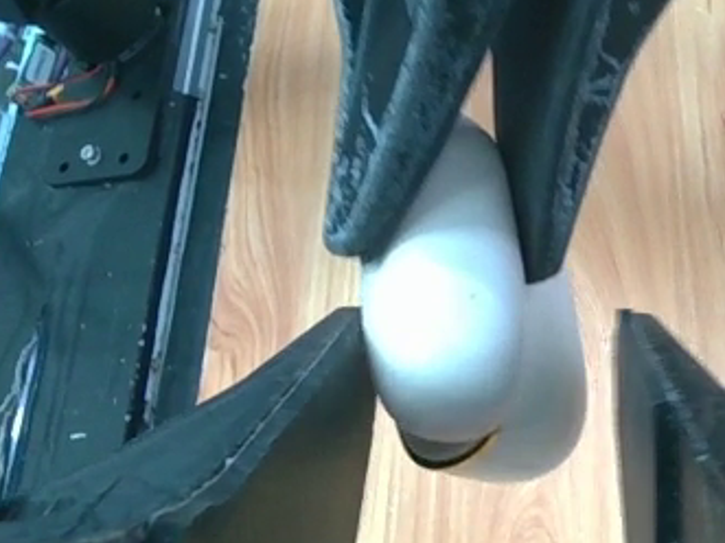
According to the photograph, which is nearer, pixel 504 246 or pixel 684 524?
pixel 684 524

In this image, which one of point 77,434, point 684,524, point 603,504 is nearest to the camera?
point 684,524

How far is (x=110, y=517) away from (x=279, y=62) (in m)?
0.470

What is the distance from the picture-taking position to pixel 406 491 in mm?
406

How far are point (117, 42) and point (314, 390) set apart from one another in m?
0.474

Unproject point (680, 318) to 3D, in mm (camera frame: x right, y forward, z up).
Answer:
(132, 375, -20)

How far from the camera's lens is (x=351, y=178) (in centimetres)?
12.9

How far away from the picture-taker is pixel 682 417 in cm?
9.3

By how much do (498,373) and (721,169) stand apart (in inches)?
12.01

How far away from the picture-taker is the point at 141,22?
1.795ft

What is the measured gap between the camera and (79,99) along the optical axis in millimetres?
564

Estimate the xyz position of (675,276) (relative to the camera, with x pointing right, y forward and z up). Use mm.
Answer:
(132, 382, -3)

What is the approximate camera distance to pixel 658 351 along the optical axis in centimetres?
11.5

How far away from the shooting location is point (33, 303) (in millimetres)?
536

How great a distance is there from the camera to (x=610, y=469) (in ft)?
1.210

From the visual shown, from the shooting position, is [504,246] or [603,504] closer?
[504,246]

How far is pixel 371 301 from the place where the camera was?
0.427ft

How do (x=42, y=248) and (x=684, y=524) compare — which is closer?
(x=684, y=524)

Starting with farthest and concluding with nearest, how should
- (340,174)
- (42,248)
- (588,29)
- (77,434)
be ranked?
1. (42,248)
2. (77,434)
3. (340,174)
4. (588,29)

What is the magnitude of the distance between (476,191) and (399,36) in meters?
0.023

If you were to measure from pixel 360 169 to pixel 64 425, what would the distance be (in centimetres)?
40.9

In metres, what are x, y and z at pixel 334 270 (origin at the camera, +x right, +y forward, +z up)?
(-0.011, 0.461, 0.001)

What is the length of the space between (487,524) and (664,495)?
1.021 ft
